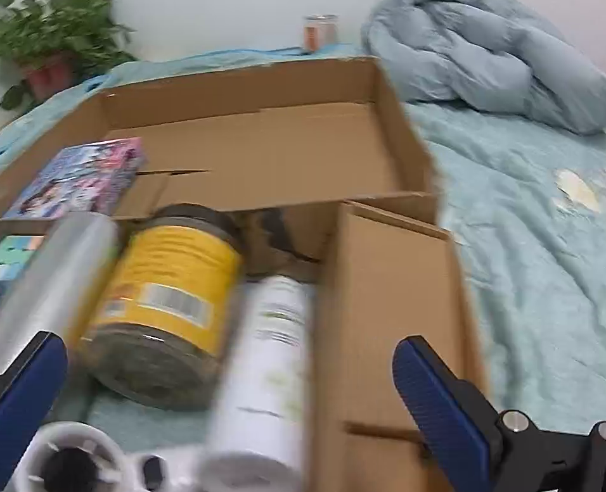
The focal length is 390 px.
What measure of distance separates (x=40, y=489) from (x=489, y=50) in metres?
0.66

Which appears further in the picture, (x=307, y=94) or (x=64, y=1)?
(x=64, y=1)

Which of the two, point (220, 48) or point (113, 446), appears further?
point (220, 48)

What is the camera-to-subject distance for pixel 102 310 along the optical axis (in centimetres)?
17.5

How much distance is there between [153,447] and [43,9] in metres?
0.97

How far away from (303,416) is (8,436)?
0.364ft

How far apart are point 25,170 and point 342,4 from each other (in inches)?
32.37

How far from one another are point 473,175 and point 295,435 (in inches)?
12.84

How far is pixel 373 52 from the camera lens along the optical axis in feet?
1.77

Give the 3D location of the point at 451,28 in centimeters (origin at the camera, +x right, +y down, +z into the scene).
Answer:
(23.6, -31.1, 48.8)

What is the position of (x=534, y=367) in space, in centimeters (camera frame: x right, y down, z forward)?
(14.5, 7.4, 20.1)

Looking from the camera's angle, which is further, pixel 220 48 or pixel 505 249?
pixel 220 48

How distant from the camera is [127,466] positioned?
141 mm

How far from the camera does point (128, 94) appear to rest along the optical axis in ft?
1.61

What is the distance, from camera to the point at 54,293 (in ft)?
0.63

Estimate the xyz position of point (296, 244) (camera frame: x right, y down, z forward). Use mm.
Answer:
(-4, -1, 253)

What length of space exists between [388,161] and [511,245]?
0.16 meters

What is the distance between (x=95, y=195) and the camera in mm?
319

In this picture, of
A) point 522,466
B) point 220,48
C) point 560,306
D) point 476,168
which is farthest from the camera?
point 220,48

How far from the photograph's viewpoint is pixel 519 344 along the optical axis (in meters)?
0.21

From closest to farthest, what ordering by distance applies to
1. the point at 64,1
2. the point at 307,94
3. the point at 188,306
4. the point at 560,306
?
the point at 188,306
the point at 560,306
the point at 307,94
the point at 64,1

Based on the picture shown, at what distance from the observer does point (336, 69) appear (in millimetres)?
472

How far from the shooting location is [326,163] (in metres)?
0.39
